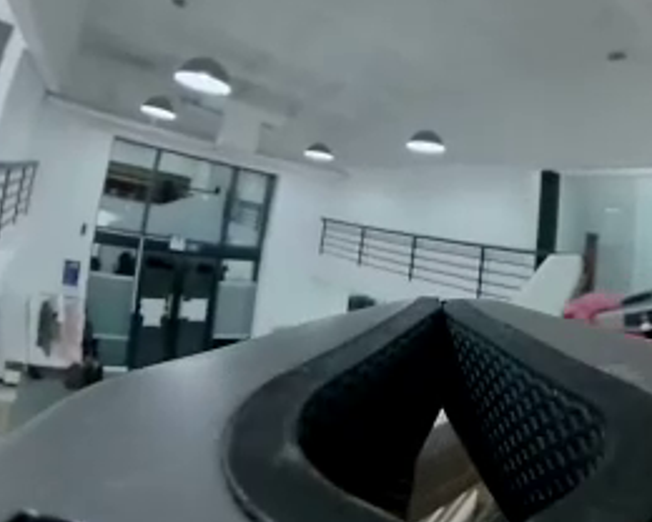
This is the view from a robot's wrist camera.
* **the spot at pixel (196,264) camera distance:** 950 cm
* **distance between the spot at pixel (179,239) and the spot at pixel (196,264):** 72 cm
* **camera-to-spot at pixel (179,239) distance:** 917 cm
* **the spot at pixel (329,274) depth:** 1009 cm
